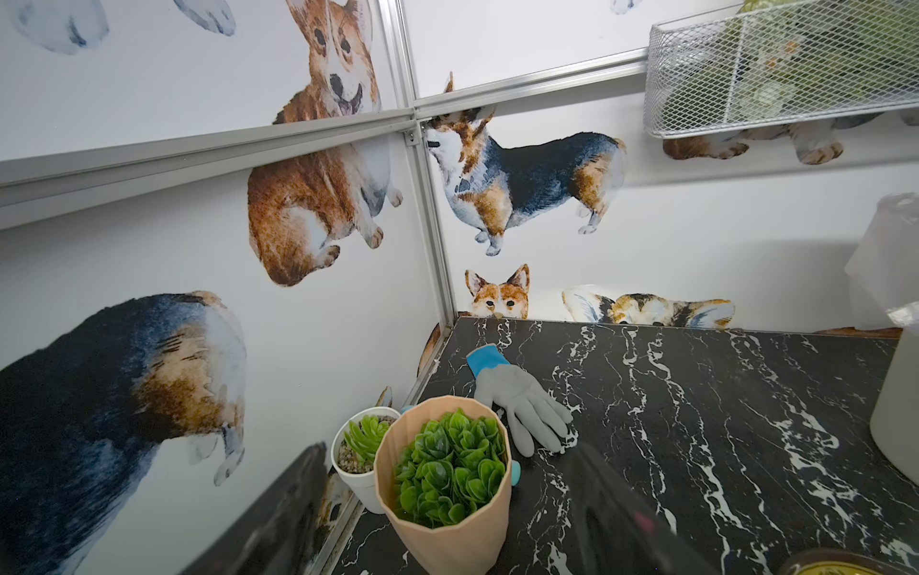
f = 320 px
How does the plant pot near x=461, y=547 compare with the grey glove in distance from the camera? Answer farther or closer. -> closer
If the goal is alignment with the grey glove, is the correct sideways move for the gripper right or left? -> right
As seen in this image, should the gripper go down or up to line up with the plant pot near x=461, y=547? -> down
